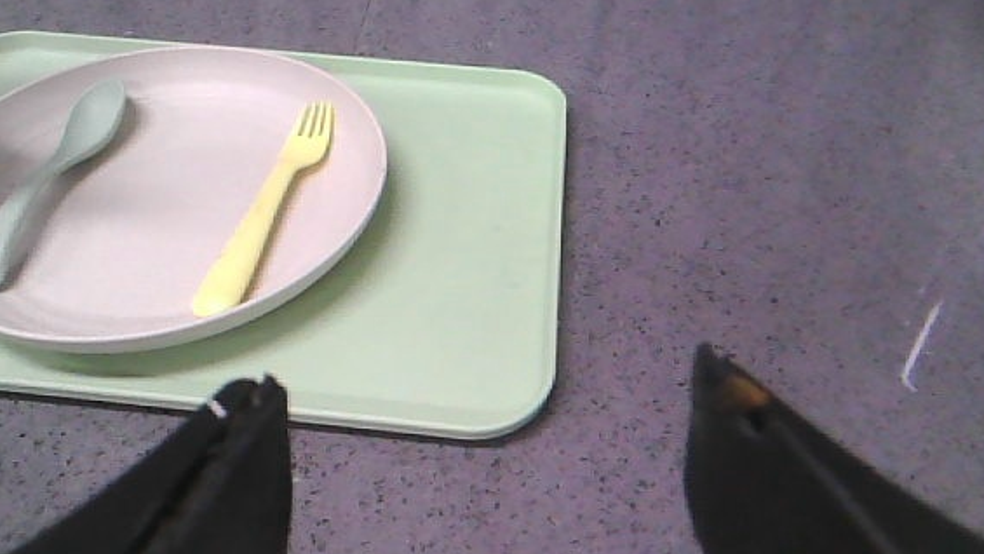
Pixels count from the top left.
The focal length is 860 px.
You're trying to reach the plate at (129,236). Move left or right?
Left
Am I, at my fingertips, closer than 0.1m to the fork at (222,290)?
Nope
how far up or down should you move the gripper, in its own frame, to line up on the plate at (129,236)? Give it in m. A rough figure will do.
Down: 0.10m
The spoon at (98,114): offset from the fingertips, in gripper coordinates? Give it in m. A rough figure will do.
Left: 0.21m, then down: 0.06m, then forward: 0.37m
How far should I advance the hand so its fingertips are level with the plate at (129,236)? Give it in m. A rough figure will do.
0.30m
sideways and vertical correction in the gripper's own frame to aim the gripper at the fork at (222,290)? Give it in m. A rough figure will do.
Left: 0.12m, then down: 0.10m
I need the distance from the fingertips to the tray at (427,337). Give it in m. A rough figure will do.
0.27m
